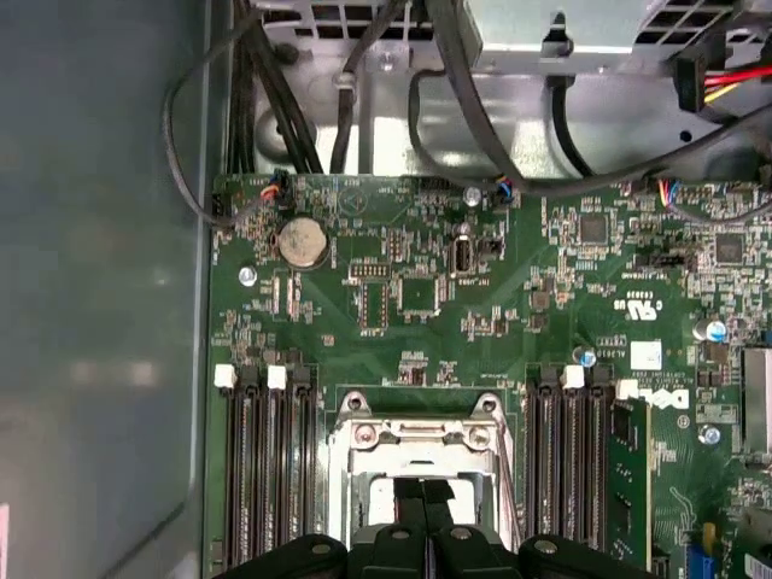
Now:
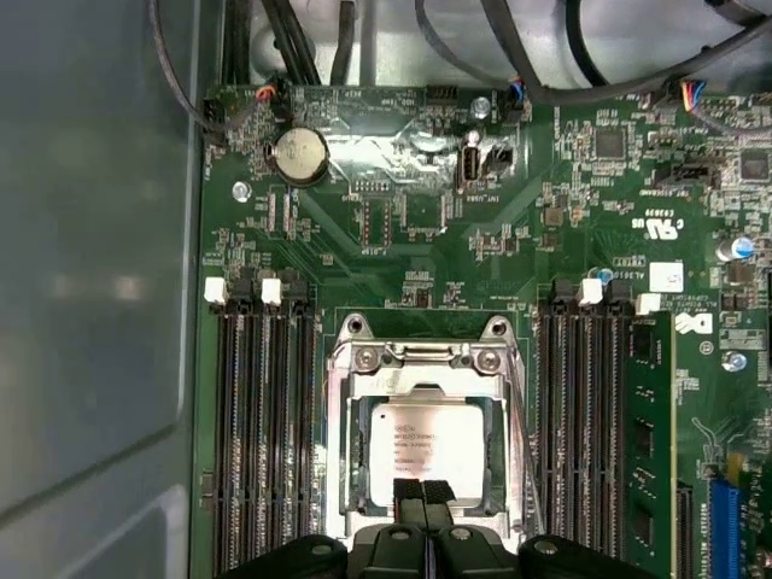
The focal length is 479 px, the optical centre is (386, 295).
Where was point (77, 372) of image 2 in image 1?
[103, 483]
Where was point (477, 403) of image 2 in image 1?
[468, 477]
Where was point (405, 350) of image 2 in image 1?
[402, 427]
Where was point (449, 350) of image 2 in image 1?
[442, 427]
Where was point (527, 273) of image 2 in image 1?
[516, 352]
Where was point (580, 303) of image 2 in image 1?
[564, 387]
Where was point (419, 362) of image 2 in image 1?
[414, 439]
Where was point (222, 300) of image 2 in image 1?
[231, 385]
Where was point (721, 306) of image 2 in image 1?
[697, 383]
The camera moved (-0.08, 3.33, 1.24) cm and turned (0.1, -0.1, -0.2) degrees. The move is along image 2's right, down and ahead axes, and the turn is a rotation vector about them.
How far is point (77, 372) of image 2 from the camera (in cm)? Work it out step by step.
Same point in image 1: (103, 483)
Lens distortion: small
With the camera's turn undone = (103, 483) rotated by (-0.1, 0.1, 0.2) degrees = (103, 483)
Parallax in y = 483 - 372 = 111 px
Pixels from centre = 483 - 295 = 188 px
Depth = (focal length × move down - pixels from centre × move ahead) / parallax = (479 × 3.33 - 188 × 1.24) / 111 = (1595.07 - 233.12) / 111 = 1361.95 / 111 = 12.3 cm
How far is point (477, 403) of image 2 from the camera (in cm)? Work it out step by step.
Same point in image 1: (468, 477)
Lens distortion: small
With the camera's turn undone = (468, 477) rotated by (-0.1, 0.1, 0.2) degrees = (468, 478)
Parallax in y = 478 - 403 = 75 px
Pixels from centre = 478 - 295 = 183 px
Depth = (focal length × move down - pixels from centre × move ahead) / parallax = (479 × 3.33 - 183 × 1.24) / 75 = (1595.07 - 226.92) / 75 = 1368.15 / 75 = 18.2 cm
